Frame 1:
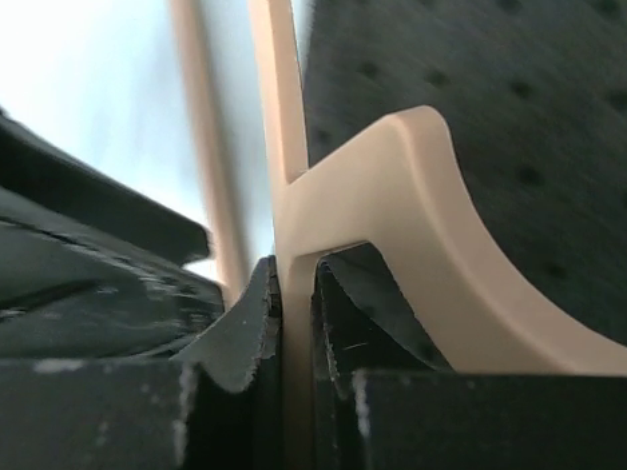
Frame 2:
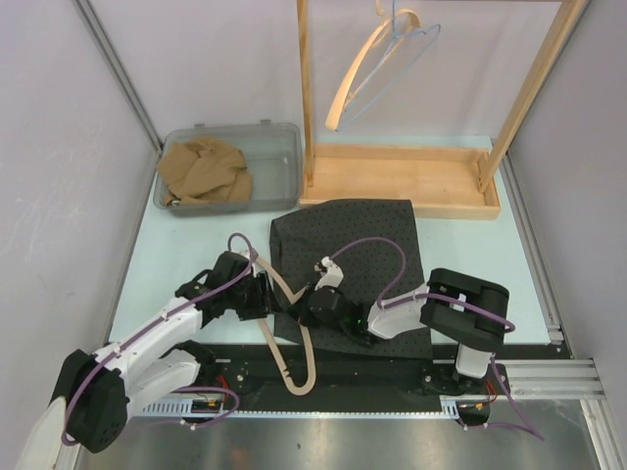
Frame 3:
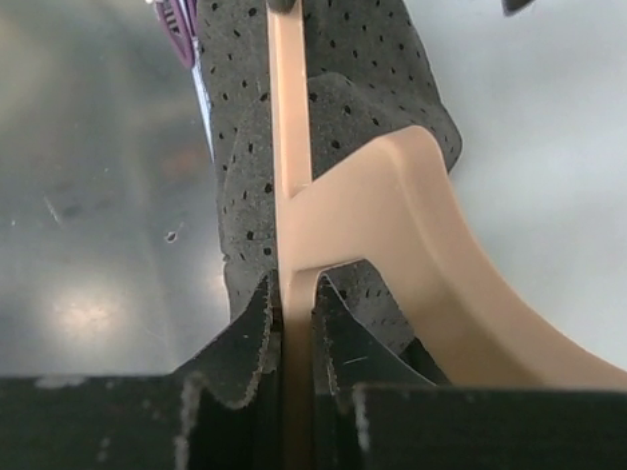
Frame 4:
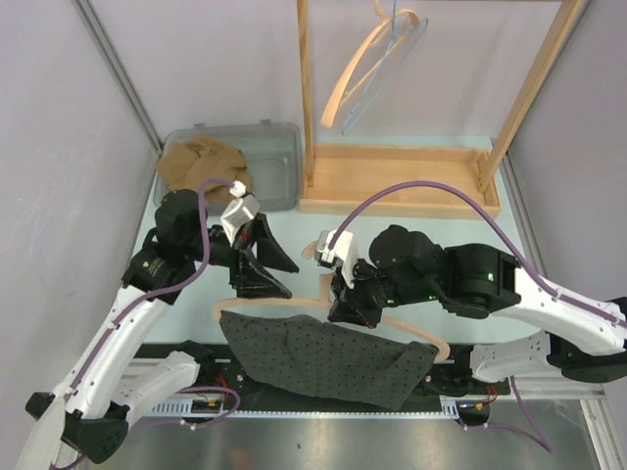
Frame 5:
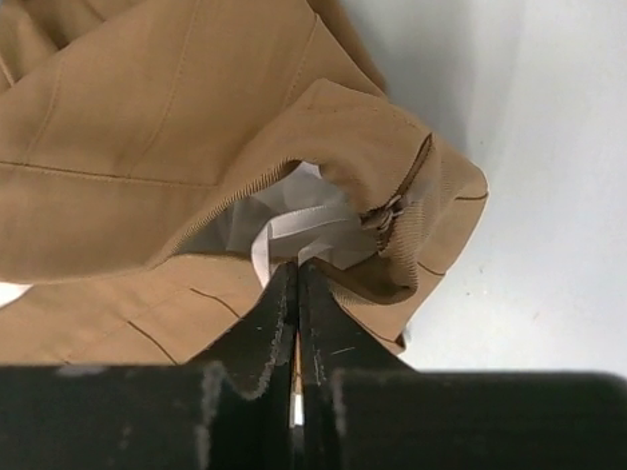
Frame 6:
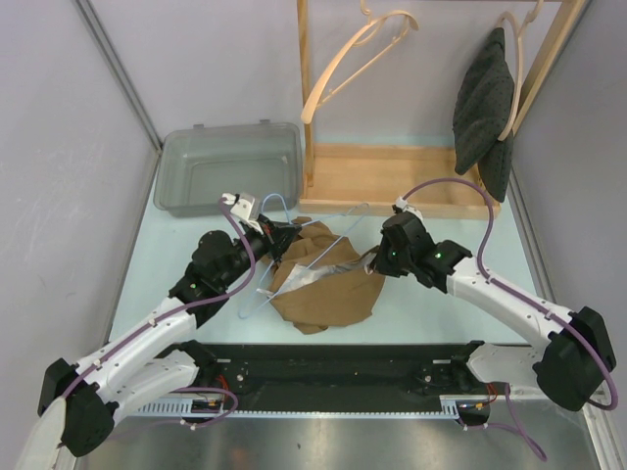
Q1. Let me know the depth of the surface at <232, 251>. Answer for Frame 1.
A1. About 21.7 centimeters.

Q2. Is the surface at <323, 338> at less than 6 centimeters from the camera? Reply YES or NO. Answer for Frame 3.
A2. NO

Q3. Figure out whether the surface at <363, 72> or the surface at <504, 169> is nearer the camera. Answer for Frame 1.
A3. The closer one is the surface at <504, 169>.

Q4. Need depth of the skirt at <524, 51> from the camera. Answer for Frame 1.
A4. It's about 11.6 centimeters away.

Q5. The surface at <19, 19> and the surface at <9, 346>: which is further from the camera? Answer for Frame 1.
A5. The surface at <19, 19> is the farther one.

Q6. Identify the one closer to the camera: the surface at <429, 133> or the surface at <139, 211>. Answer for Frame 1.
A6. the surface at <429, 133>

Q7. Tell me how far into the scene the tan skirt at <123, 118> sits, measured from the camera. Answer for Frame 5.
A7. About 19.4 centimeters.

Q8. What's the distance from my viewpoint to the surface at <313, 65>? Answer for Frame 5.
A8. Somewhere near 21.6 centimeters.

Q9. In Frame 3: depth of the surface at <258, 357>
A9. 8.4 centimeters.

